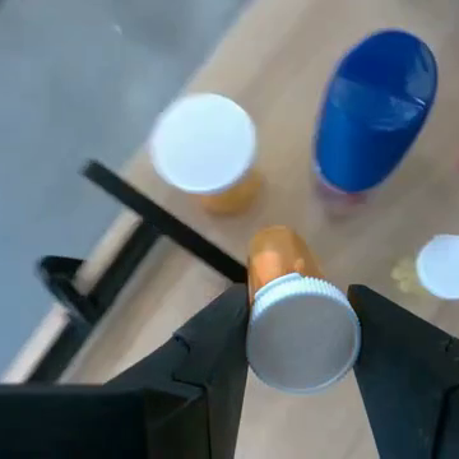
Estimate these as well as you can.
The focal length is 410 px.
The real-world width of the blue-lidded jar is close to thirty-eight millimetres.
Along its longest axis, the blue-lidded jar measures sixty-four millimetres.
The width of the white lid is forty-seven millimetres.
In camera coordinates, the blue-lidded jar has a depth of one hundred fifty-one millimetres.
